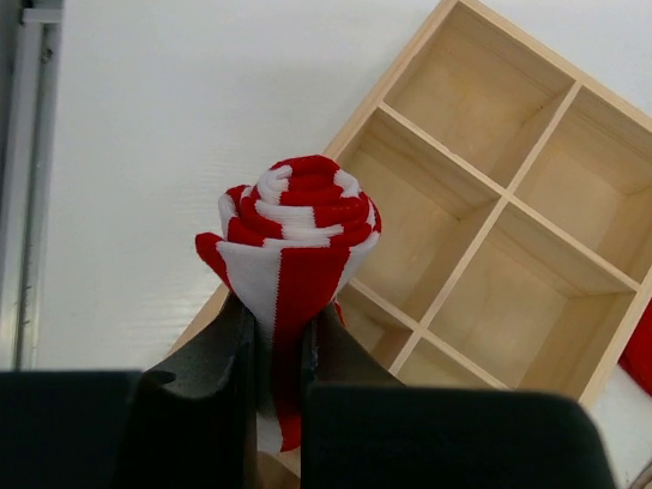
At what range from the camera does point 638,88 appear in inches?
11.73

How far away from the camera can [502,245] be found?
0.258 metres

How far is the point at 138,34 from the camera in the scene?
26.8cm

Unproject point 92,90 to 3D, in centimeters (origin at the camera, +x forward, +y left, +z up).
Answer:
(25.9, 13.2, 8.7)

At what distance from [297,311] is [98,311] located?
0.169m

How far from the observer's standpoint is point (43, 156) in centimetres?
25.9

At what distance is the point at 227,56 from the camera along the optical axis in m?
0.271

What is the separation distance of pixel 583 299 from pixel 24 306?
30.2cm

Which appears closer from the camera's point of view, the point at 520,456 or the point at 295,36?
the point at 520,456

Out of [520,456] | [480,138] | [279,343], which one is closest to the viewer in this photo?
[520,456]

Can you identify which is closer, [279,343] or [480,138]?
[279,343]

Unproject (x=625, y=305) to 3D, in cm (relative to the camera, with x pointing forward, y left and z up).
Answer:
(21.7, -13.6, -2.8)

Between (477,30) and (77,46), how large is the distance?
0.223 m

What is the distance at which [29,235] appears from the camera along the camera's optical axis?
0.842 ft

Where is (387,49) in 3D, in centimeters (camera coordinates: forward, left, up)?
(28.3, -3.7, 11.8)

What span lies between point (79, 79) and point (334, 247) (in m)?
0.231

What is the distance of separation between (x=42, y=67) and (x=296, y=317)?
10.26 inches

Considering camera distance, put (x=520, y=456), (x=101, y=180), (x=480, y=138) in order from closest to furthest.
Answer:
(x=520, y=456) → (x=101, y=180) → (x=480, y=138)

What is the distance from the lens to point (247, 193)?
0.114m

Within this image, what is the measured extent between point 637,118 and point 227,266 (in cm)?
22.7

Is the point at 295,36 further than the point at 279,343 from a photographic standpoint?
Yes

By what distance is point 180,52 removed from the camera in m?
0.269

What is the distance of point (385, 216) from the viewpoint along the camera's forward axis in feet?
0.858
